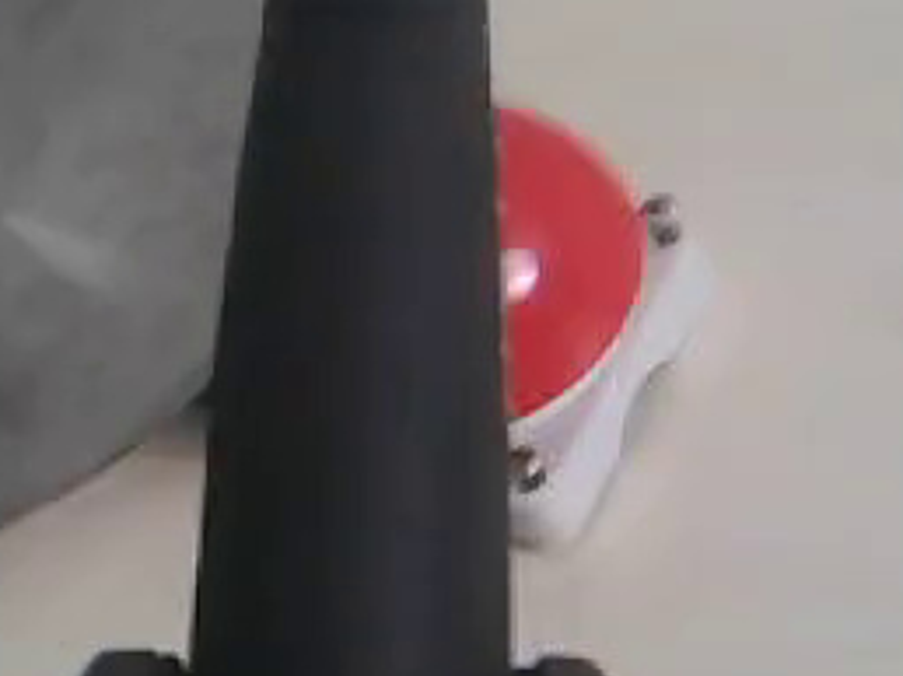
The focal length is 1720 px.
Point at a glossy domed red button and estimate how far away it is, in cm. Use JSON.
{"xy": [568, 229], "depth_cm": 35.3}
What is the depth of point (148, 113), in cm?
52.7
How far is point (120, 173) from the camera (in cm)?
51.7
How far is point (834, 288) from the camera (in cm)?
40.1
